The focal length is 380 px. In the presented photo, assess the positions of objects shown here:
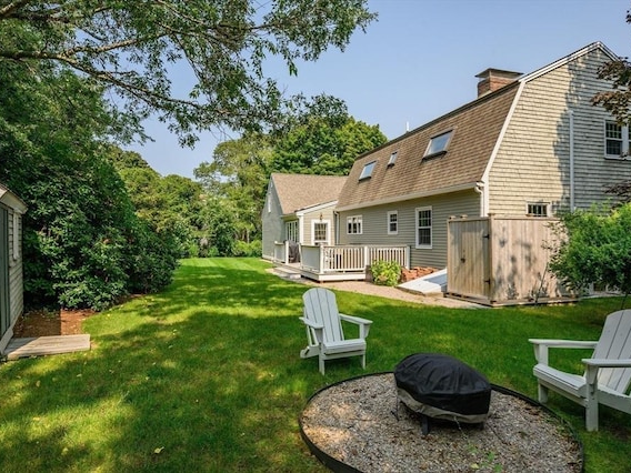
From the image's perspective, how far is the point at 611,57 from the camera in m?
12.6

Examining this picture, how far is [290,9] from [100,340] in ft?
21.3

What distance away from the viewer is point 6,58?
675 centimetres

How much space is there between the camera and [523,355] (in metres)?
5.52

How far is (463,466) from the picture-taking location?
111 inches

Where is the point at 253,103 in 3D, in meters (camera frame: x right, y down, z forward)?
(-1.27, -2.72, 7.83)

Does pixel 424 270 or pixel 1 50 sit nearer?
pixel 1 50

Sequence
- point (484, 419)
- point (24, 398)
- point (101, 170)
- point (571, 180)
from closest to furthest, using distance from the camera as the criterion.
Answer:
point (484, 419) < point (24, 398) < point (101, 170) < point (571, 180)

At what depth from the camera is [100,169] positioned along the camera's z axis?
915 cm

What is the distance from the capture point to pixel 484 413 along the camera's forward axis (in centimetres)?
322

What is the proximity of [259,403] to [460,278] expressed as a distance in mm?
7743

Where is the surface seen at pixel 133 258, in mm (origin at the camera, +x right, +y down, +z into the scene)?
(-4898, 583, 10237)

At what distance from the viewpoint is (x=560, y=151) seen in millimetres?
12176

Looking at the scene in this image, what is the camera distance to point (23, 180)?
8399 mm

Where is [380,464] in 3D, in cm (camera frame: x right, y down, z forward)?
(48, 168, 283)

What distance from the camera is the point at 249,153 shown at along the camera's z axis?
144 ft

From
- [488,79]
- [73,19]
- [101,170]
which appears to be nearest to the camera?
[73,19]

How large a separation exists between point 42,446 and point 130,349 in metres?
2.82

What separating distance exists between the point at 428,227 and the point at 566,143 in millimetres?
4897

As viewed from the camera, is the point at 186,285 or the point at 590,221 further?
the point at 186,285

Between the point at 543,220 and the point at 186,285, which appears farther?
the point at 186,285

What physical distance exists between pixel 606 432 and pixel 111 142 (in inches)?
553

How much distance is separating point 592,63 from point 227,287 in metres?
13.9
